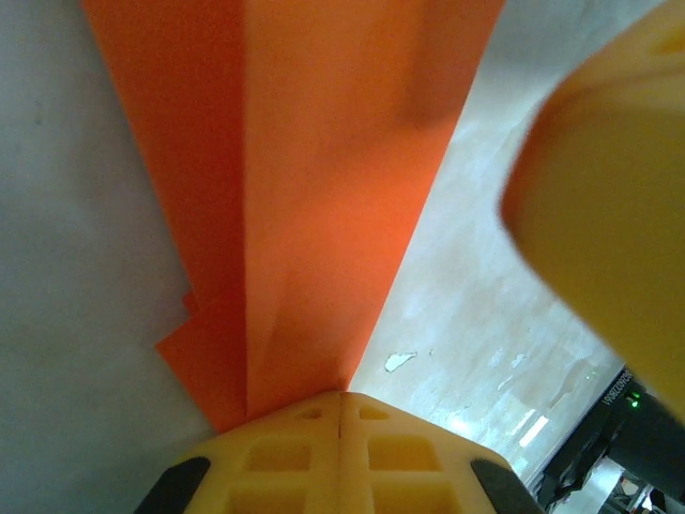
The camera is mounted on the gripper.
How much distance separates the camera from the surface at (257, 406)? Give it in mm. Around 73mm
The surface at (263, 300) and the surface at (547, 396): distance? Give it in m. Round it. Around 0.20m
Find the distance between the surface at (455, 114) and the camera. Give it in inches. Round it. Around 3in
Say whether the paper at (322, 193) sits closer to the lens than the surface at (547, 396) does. Yes
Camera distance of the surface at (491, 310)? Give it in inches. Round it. Around 5in
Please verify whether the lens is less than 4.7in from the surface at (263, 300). Yes
